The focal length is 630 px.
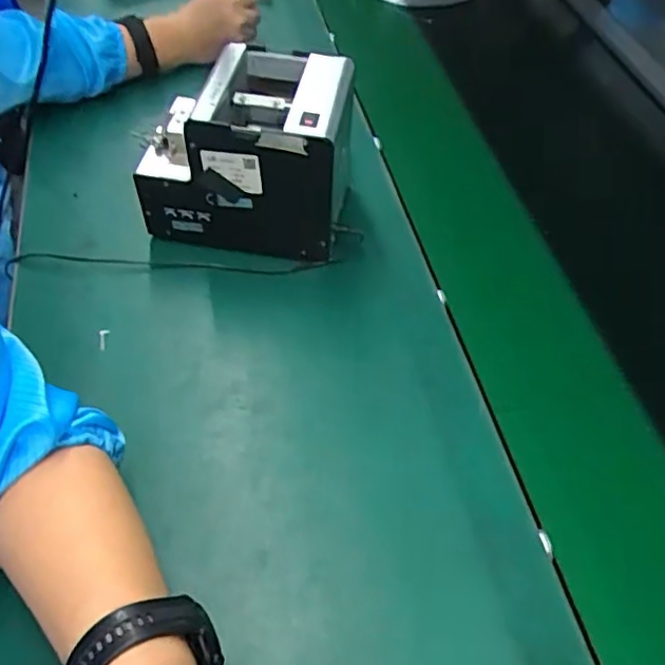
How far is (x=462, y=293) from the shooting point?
1.106 meters

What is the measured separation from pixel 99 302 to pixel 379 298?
0.878 ft

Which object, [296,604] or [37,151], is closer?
[296,604]

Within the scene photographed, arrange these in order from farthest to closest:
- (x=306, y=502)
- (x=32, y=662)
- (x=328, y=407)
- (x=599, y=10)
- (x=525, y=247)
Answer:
1. (x=599, y=10)
2. (x=525, y=247)
3. (x=328, y=407)
4. (x=306, y=502)
5. (x=32, y=662)

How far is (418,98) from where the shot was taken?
1.126 metres

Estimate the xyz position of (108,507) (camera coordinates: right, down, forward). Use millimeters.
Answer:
(-129, 100, 361)

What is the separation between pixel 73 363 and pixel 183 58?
17.53 inches

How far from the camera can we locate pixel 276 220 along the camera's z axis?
0.583 m

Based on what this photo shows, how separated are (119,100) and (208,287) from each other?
32.0 cm

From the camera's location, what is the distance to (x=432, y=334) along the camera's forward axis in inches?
23.34

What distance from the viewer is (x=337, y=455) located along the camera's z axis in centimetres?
50.5

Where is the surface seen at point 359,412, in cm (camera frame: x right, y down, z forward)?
(2.3, 6.8, 53.3)

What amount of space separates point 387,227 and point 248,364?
0.770ft

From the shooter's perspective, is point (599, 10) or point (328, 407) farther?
point (599, 10)

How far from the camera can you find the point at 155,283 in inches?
23.81

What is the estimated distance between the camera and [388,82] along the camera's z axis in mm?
1155

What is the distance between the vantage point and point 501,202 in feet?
3.535

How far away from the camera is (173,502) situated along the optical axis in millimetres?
476

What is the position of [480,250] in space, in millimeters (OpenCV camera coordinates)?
(260, -143, 1100)

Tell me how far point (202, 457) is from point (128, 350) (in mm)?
132

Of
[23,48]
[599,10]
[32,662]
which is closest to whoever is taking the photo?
[32,662]

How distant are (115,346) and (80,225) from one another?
0.154m
